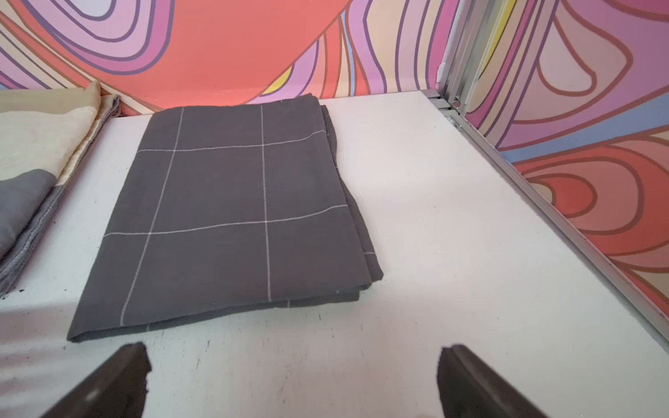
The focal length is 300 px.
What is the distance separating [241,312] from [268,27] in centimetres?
32.0

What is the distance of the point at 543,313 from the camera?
215 millimetres

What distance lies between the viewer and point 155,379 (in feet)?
0.53

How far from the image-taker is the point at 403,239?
24.6 centimetres

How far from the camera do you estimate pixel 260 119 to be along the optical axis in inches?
13.21

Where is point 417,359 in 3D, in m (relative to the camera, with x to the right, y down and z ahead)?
(0.046, 0.081, 0.185)

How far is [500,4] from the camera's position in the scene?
37.7 centimetres

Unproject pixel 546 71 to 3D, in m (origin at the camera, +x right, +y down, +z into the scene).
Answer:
(0.228, -0.141, 0.346)

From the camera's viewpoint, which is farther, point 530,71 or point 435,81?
point 435,81

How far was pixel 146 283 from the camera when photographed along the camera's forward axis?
185 millimetres

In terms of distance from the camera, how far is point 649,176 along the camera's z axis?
27.9 cm

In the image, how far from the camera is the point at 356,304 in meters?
0.20

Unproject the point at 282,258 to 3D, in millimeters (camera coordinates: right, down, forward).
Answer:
(-37, 31, 205)

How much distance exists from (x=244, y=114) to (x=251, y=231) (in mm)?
173

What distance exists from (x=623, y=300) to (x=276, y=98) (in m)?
0.40

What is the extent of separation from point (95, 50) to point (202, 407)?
0.40 meters

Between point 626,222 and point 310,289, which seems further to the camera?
point 626,222

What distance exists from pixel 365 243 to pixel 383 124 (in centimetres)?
17.7

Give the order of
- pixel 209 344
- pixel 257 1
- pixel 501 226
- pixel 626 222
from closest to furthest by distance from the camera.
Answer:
pixel 209 344, pixel 501 226, pixel 626 222, pixel 257 1

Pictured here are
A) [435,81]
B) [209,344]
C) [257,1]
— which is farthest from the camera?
[435,81]

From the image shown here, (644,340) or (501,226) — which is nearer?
(644,340)

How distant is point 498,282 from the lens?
0.23m

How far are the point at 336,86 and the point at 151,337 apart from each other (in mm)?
365
